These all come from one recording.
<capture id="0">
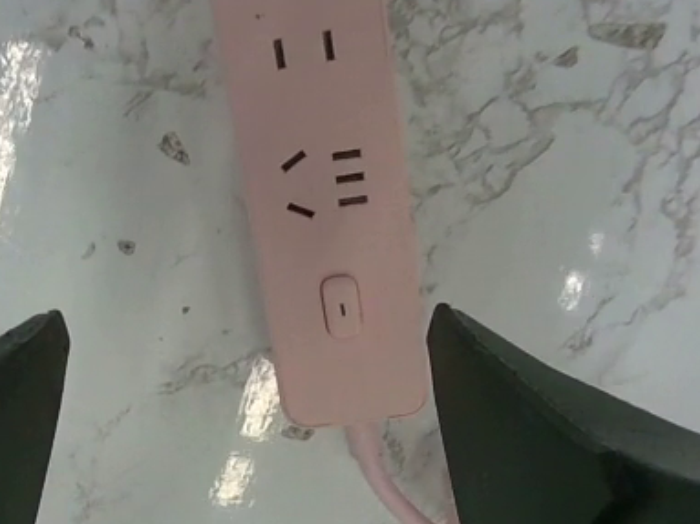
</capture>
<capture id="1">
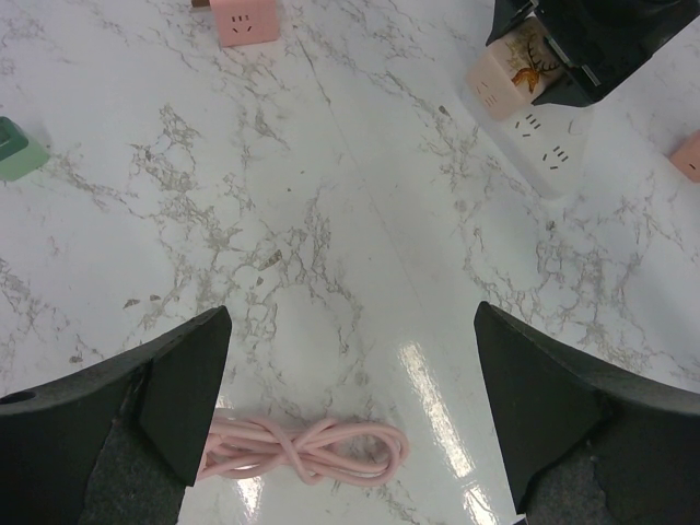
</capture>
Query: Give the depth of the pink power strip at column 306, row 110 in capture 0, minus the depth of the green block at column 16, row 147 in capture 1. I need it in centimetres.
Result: -16.7 centimeters
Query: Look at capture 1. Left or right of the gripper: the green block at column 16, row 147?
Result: Left
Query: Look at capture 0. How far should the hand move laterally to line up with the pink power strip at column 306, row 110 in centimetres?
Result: Right 1.5 centimeters
